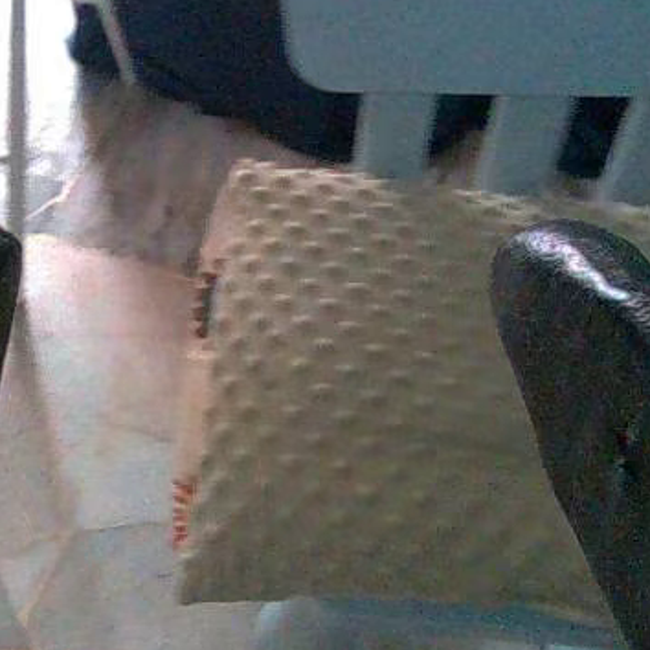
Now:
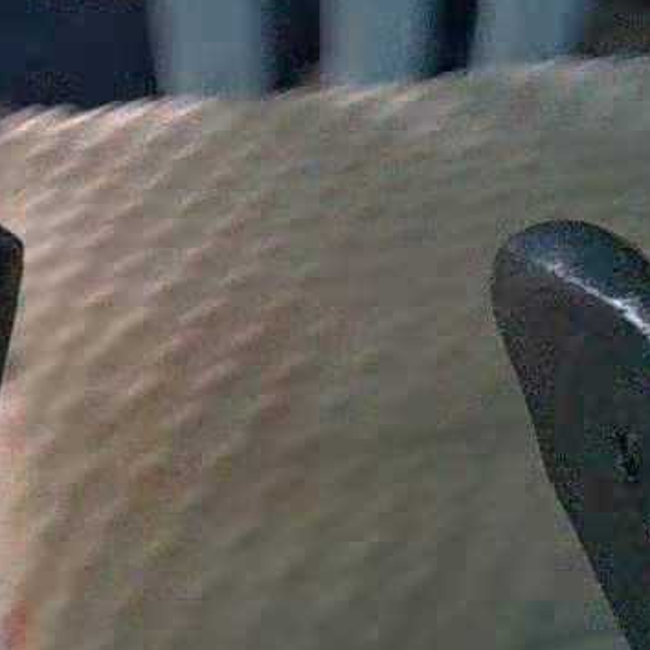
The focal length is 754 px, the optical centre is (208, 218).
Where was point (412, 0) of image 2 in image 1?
[550, 140]
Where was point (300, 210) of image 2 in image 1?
[428, 276]
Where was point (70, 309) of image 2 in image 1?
[262, 302]
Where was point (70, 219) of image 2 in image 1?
[272, 242]
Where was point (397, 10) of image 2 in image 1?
[537, 144]
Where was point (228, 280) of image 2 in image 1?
[370, 310]
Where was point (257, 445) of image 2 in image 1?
[366, 417]
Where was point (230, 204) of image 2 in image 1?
[381, 260]
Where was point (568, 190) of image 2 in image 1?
hidden
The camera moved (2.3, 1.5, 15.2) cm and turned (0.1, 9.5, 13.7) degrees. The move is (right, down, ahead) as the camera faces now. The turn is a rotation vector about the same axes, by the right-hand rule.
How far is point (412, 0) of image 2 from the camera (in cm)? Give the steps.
In image 1: (550, 140)
Lens distortion: small
With the camera's turn undone = (550, 140) rotated by (-0.1, -9.5, -13.7) degrees = (384, 86)
Disparity in y = 86 - 0 = 86 px
Pixels from centre = 86 - 218 = -132 px
Depth = (focal length * move down - pixels from centre * move ahead) / disparity = (754 * 1.5 - (-132) * 15.2) / 86 = (1131 - (-2006.4)) / 86 = 3137.4 / 86 = 36.5 cm
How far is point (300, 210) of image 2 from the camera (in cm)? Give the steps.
In image 1: (428, 276)
Lens distortion: small
With the camera's turn undone = (428, 276) rotated by (-0.1, -9.5, -13.7) degrees = (306, 238)
Disparity in y = 238 - 210 = 28 px
Pixels from centre = 238 - 218 = 20 px
Depth = (focal length * move down - pixels from centre * move ahead) / disparity = (754 * 1.5 - 20 * 15.2) / 28 = (1131 - 304) / 28 = 827 / 28 = 29.5 cm
